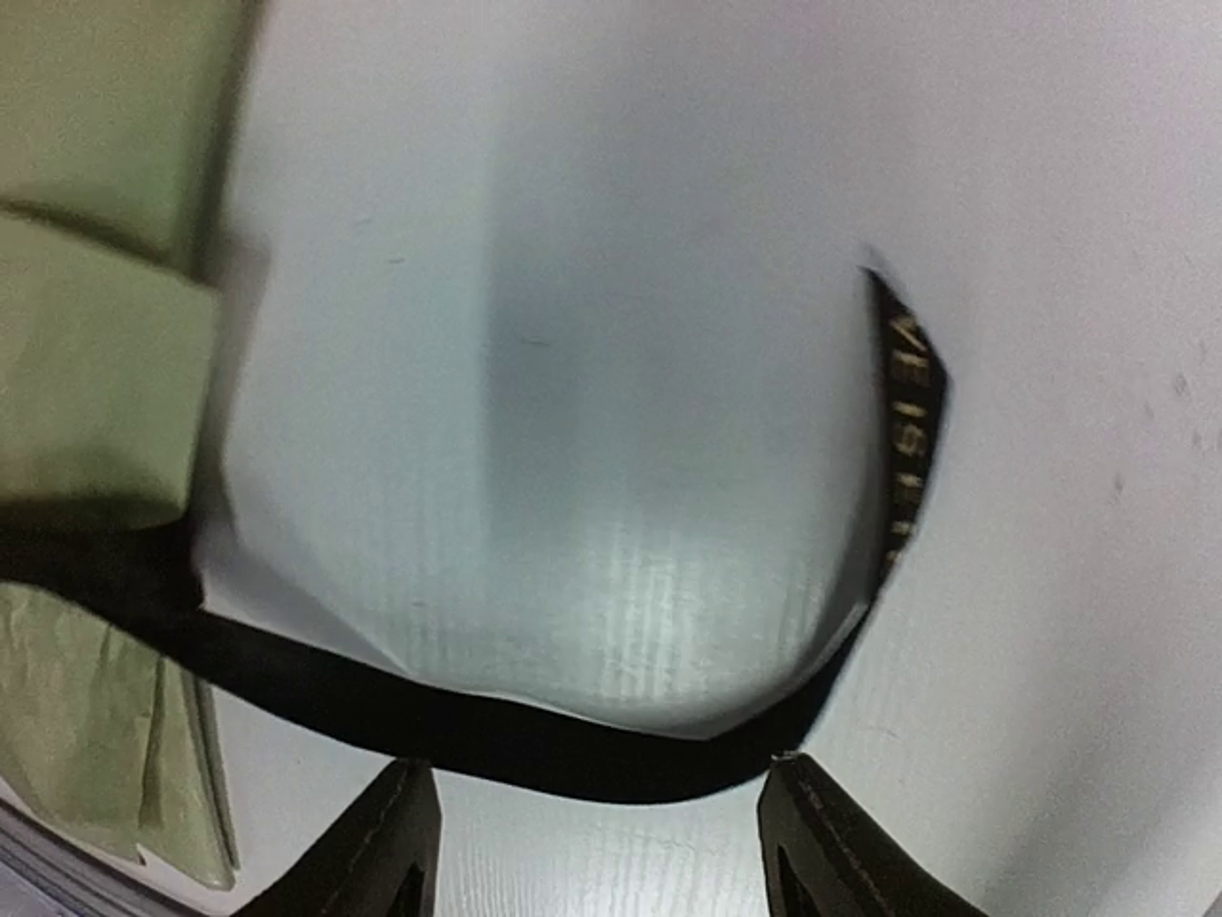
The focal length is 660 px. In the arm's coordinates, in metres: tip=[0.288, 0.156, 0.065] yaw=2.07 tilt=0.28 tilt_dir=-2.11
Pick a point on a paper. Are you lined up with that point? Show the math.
Paper: pixel (96, 383)
Spot straight below the gripper: (647, 602)
Error right in the picture ≈ -0.143 m
Error up in the picture ≈ 0.061 m
Picture right, in the arm's axes = (cos(yaw), sin(yaw)) = (cos(2.07), sin(2.07)) = (-0.479, 0.878)
Picture up, in the arm's axes = (-sin(yaw), cos(yaw)) = (-0.878, -0.479)
Move = error right × picture right + error up × picture up = -0.143 × (-0.479, 0.878) + 0.061 × (-0.878, -0.479) = (0.015, -0.155) m
Target = tip + move = (0.288, 0.156) + (0.015, -0.155) = (0.303, 0.001) m
Length of the move = √(0.015² + (-0.155)²) = 0.156 m
Lined up (within 0.02 m)? 0.156 ≥ 0.02, so no
